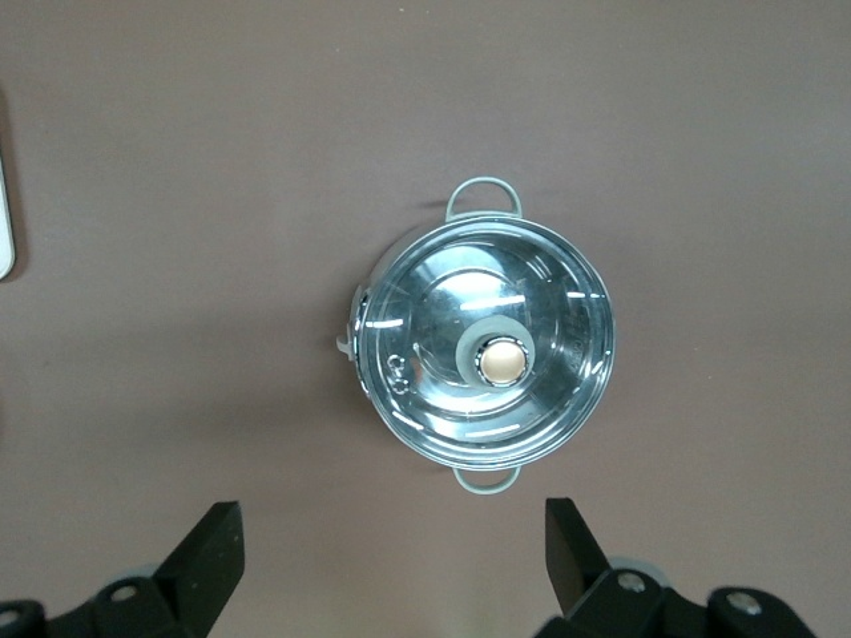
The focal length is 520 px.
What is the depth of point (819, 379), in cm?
65.9
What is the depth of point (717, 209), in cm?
61.0
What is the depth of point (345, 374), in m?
0.603
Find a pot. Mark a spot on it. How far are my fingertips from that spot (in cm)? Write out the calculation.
Where the fingertips would meet: pixel (394, 508), depth ≈ 16.4 cm
Pot: pixel (486, 356), depth ≈ 42.9 cm
Forward = object depth − fingertip depth = 42.9 − 16.4 = 26.5 cm
Right of the fingertips ≈ 5.8 cm
Down from the fingertips ≈ -3.0 cm
Distance = √(forward² + right² + down²) = √(26.5² + 5.8² + (-3.0)²) = 27.3 cm
